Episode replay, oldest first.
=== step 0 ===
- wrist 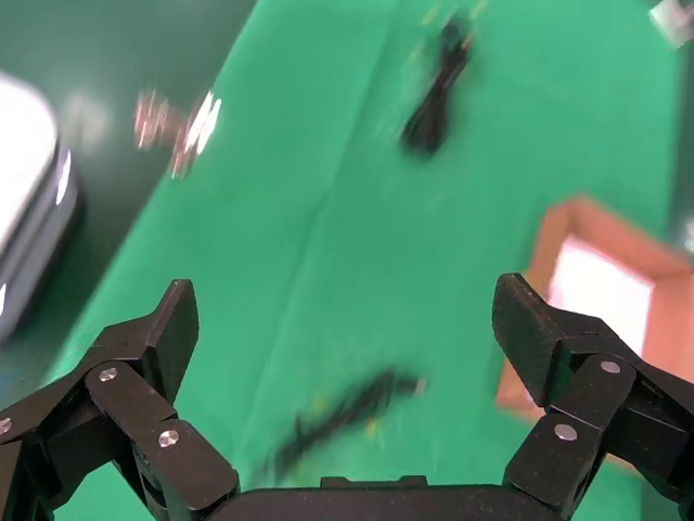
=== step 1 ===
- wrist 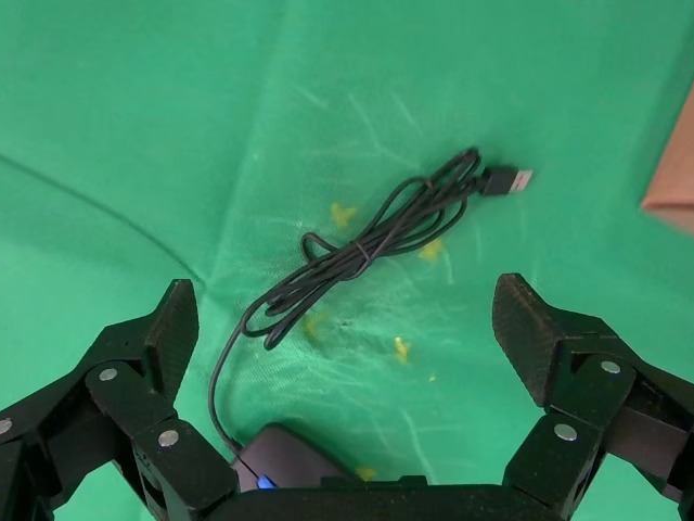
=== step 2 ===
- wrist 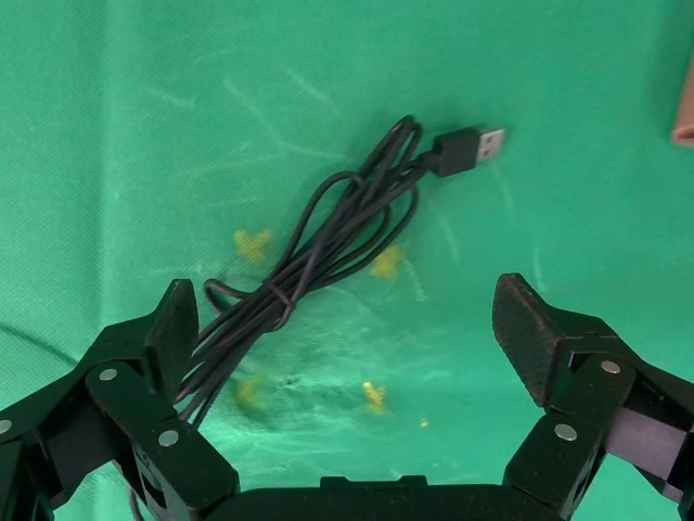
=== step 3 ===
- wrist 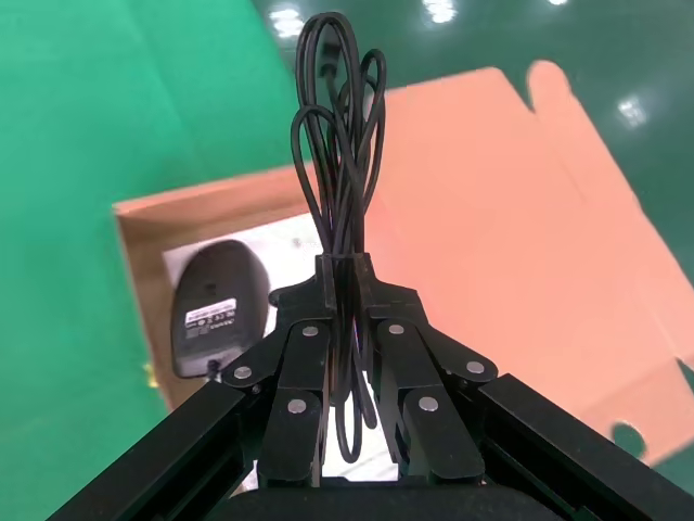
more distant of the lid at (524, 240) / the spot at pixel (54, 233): The lid at (524, 240).
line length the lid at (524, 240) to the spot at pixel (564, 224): 2 inches.
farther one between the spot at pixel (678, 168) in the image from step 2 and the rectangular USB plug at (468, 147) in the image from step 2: The spot at pixel (678, 168) in the image from step 2.
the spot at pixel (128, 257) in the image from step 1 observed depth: 9 inches.
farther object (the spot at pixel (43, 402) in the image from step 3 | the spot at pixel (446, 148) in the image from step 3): The spot at pixel (446, 148) in the image from step 3.
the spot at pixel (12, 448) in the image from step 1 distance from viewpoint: 3 inches.
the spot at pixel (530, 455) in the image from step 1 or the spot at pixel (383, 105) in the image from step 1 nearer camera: The spot at pixel (530, 455) in the image from step 1.
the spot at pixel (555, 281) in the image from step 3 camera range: 16 inches.
